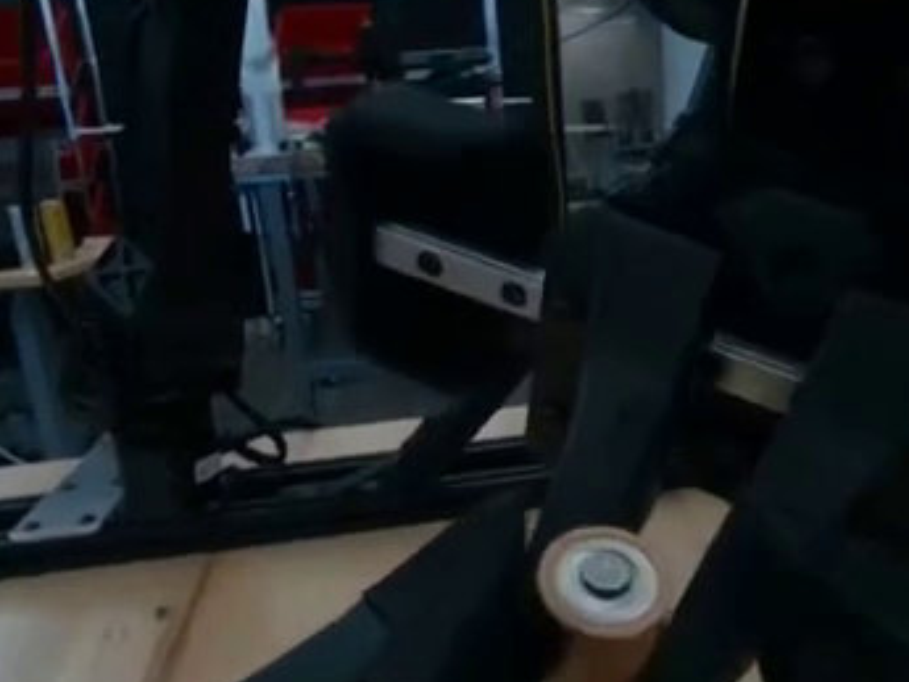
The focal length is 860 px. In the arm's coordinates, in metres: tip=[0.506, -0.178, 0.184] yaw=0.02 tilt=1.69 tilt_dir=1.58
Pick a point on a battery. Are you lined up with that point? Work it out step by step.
Battery: pixel (586, 649)
Where the gripper would land if lowered vertically: below the picture
Offset right in the picture ≈ -0.006 m
Offset up in the picture ≈ -0.022 m (as if seen from straight overhead; perspective puts the point's pixel above the landing spot)
Picture right, in the arm's axes = (cos(yaw), sin(yaw)) = (cos(0.02), sin(0.02)) = (1.000, 0.020)
Picture up, in the arm's axes = (-sin(yaw), cos(yaw)) = (-0.020, 1.000)
Move = offset right * picture right + offset up * picture up = -0.006 * (1.000, 0.020) + (-0.022) * (-0.020, 1.000) = (-0.006, -0.022) m
Goal = tip + move = (0.506, -0.178) + (-0.006, -0.022) = (0.500, -0.200) m
Length of the move = sqrt((-0.006)^2 + (-0.022)^2) = 0.023 m
Lined up (within 0.02 m)? 0.023 >= 0.02, so no
